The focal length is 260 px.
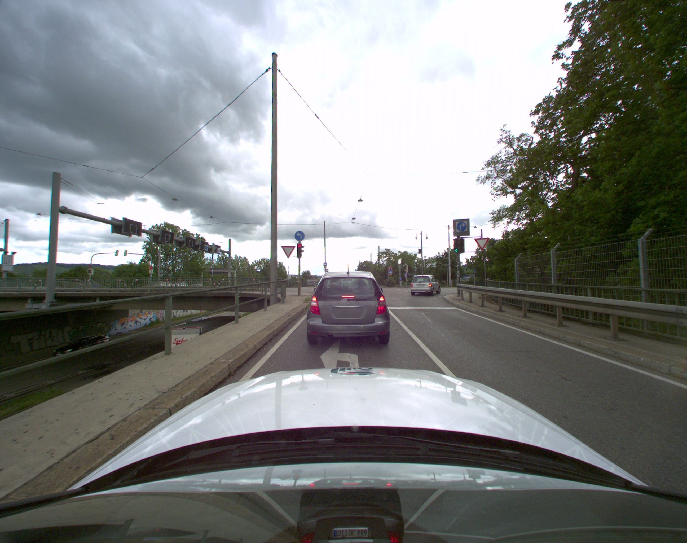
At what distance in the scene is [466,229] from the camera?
1520 cm

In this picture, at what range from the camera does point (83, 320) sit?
107 ft

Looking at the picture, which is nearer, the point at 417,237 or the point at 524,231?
the point at 524,231

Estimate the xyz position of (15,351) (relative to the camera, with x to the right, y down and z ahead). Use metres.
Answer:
(-33.62, 8.16, 25.95)

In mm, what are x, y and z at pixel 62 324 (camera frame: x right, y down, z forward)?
(-33737, 6403, 30384)

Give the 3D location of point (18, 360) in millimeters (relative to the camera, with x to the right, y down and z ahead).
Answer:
(-32571, 8821, 25399)

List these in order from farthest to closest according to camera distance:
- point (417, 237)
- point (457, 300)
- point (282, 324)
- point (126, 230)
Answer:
point (417, 237) > point (126, 230) > point (457, 300) > point (282, 324)

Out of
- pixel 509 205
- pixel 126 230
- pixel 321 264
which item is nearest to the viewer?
pixel 509 205

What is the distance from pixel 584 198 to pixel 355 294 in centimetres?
950

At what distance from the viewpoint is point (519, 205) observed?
17.4 metres

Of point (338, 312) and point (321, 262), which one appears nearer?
point (338, 312)

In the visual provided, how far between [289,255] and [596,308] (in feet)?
43.7

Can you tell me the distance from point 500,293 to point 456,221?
24.3ft

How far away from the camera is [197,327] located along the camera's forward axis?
19.3 m

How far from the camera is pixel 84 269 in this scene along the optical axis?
48.9 meters

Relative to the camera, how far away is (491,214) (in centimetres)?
1944

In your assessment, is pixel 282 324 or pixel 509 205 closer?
pixel 282 324

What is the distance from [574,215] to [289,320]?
10.9m

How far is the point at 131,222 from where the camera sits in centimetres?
2230

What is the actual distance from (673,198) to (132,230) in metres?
31.7

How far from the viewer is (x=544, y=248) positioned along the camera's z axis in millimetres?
13120

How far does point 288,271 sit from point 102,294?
992 inches

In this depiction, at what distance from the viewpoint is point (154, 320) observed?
45.7m
